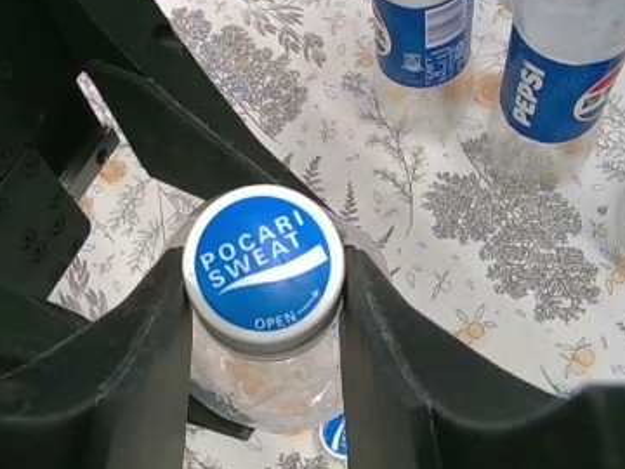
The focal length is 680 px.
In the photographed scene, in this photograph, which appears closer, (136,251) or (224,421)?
(224,421)

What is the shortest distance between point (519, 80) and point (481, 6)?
0.175 metres

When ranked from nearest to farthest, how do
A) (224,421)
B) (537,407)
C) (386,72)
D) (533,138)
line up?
1. (537,407)
2. (224,421)
3. (533,138)
4. (386,72)

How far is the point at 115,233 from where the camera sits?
47.0 cm

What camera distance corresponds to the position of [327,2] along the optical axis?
0.514 metres

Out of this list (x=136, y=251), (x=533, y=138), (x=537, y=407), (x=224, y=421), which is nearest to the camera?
(x=537, y=407)

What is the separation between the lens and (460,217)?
0.439 meters

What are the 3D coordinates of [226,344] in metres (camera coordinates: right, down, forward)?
(-0.015, 0.020, 0.123)

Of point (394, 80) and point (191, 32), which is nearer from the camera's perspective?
point (394, 80)

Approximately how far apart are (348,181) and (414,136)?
0.055 metres

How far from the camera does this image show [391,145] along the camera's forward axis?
0.464 metres

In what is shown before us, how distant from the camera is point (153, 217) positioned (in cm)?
47.1

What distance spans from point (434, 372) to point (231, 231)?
5.1cm

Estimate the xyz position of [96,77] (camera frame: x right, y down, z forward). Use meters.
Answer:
(-0.060, -0.044, 0.185)

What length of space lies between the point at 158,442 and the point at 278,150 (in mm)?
387

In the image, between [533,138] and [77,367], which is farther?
[533,138]

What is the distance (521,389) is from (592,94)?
293 mm

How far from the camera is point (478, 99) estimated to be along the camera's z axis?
1.531 ft

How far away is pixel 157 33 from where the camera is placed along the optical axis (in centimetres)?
17.7

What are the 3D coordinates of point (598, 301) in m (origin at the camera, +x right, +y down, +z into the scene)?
(0.166, 0.038, 0.409)

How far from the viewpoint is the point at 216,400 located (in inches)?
6.77

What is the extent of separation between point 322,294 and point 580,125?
288 mm

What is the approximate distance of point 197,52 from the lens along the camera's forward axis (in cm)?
51.6
